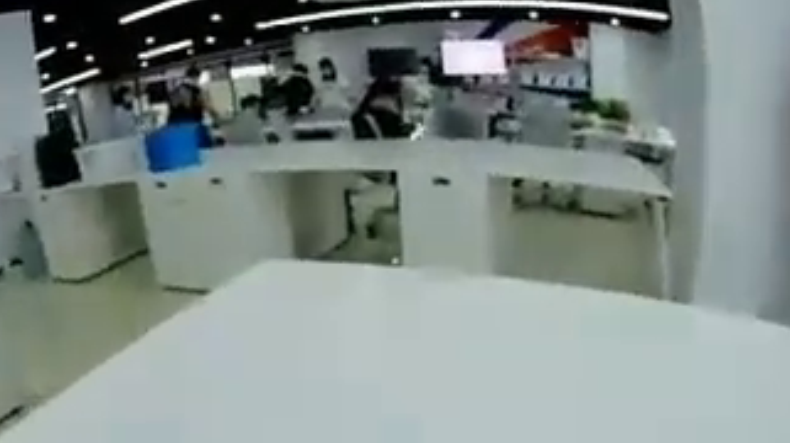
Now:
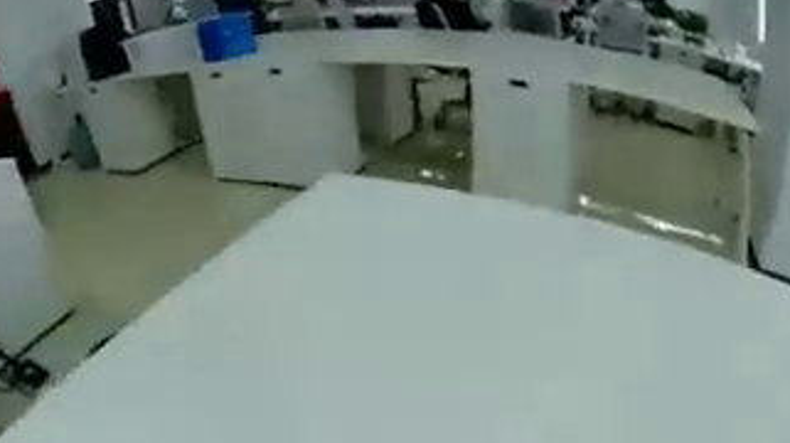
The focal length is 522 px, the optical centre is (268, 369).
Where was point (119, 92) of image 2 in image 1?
[69, 200]
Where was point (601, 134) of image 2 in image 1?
[526, 225]
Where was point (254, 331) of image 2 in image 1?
[194, 376]
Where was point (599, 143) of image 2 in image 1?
[524, 234]
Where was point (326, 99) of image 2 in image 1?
[263, 209]
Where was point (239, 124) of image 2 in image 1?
[182, 233]
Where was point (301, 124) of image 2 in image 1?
[240, 232]
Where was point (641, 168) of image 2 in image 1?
[567, 255]
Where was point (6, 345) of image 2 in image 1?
out of view
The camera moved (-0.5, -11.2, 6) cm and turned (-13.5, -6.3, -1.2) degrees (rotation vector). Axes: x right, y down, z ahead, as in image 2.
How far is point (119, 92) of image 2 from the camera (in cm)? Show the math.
In image 1: (69, 200)
Lens distortion: too large to triangulate
Estimated depth ~ 304.9 cm
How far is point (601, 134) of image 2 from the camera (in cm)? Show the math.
In image 1: (526, 225)
Lens distortion: too large to triangulate
Estimated depth ~ 302.9 cm
